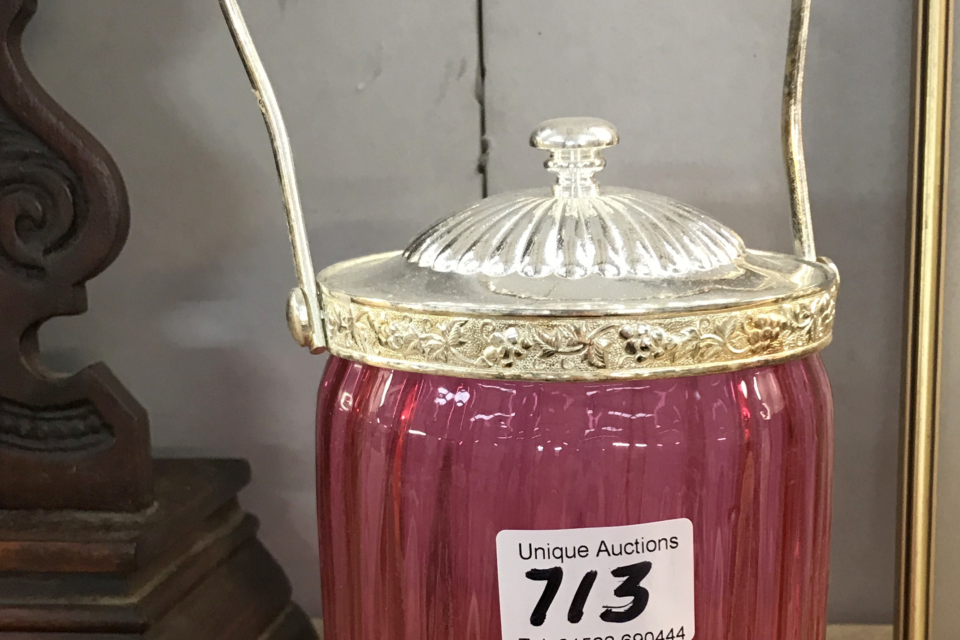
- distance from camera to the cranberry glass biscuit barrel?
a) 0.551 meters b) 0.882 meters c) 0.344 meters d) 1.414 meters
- c
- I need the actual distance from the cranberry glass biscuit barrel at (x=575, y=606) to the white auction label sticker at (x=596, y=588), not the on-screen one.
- 0.005 meters.
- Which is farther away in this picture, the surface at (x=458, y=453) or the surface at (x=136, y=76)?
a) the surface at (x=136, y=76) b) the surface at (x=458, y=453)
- a
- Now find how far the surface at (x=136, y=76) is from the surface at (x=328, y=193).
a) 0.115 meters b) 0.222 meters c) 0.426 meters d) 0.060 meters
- d
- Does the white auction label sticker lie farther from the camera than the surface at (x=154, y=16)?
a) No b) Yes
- a
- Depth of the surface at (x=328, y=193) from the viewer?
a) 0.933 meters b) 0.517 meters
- b
